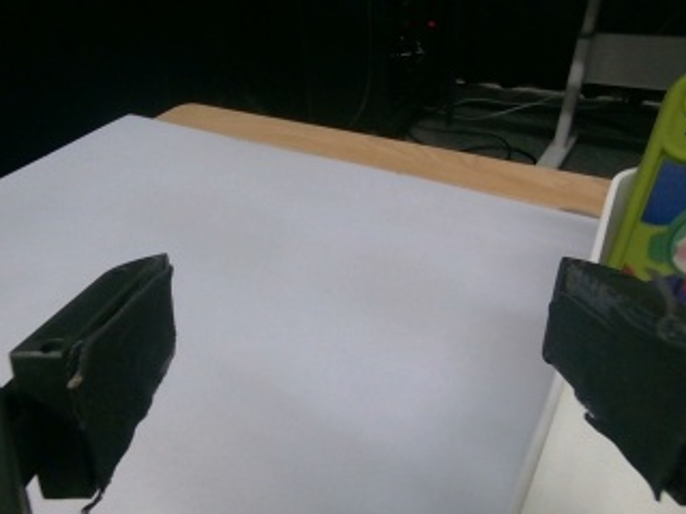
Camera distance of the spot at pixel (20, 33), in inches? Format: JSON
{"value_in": 39.0}
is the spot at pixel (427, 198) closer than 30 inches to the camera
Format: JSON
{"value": true}
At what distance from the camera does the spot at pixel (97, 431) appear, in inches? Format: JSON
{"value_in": 2.6}
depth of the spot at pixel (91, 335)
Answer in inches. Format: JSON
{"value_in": 2.5}
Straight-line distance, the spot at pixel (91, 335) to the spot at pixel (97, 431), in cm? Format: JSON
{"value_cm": 1.4}
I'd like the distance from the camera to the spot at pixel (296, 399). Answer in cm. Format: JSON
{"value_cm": 25.8}
